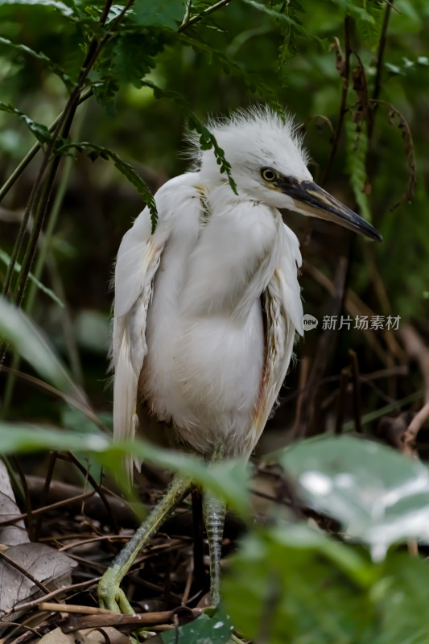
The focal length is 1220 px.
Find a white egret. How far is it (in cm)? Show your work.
Pixel: (211, 309)
Endpoints: (130, 611), (263, 112)
Size in the image = √((263 − 130)² + (611 − 112)²) = 516 px
True size ≈ 36.0 cm
Distance = focal length × true size / size in the image = 1220 × 36.0 / 516 = 85.1 cm
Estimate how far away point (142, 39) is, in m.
0.652
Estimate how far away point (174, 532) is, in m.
0.936
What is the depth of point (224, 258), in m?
0.839
